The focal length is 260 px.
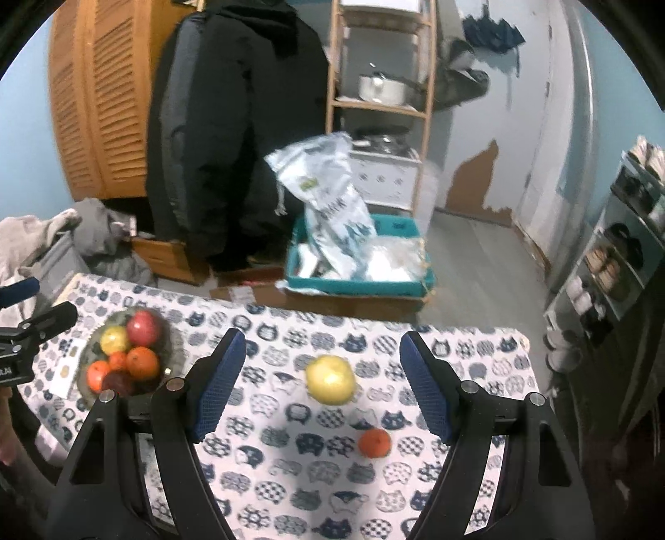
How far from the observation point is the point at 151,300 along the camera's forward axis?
46.8 centimetres

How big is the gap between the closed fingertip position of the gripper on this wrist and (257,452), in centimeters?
28.5

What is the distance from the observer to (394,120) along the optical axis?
85.0 cm

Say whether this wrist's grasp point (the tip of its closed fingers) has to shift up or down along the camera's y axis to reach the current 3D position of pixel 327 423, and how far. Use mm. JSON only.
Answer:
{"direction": "down", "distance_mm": 192}

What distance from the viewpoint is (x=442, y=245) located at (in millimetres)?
1321

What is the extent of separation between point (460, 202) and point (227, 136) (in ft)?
5.023

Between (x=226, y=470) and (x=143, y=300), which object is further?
(x=143, y=300)

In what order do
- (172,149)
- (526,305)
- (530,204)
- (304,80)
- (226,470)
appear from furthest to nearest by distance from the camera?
(530,204), (526,305), (304,80), (172,149), (226,470)

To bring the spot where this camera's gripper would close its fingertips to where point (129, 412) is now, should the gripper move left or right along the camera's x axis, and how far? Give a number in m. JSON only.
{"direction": "left", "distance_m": 0.065}

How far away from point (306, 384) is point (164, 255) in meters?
0.868

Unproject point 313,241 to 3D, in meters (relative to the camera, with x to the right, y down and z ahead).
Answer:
(-0.021, -0.068, 0.640)

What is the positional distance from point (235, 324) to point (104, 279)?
0.437 meters

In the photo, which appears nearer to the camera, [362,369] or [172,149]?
[362,369]

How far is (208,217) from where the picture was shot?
0.619 m

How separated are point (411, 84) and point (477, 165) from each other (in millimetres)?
986

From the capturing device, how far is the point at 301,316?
451 millimetres

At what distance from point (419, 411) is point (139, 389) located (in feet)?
1.551

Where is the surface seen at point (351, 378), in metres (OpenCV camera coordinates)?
(0.042, 0.154, 0.338)

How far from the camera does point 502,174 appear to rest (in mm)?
1302

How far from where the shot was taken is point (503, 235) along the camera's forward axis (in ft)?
4.673

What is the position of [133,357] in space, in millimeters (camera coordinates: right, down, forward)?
(-317, 150, 328)

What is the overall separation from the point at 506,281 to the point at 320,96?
1228 millimetres

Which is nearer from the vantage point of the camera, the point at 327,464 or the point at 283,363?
the point at 327,464

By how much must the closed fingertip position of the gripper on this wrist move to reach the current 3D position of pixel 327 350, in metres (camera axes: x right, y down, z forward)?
(0.009, 0.101, 0.287)

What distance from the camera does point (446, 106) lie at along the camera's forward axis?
0.644 m

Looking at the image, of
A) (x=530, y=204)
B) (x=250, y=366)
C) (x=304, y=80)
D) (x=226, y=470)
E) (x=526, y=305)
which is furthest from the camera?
(x=530, y=204)

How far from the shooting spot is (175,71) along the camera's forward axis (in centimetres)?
43.2
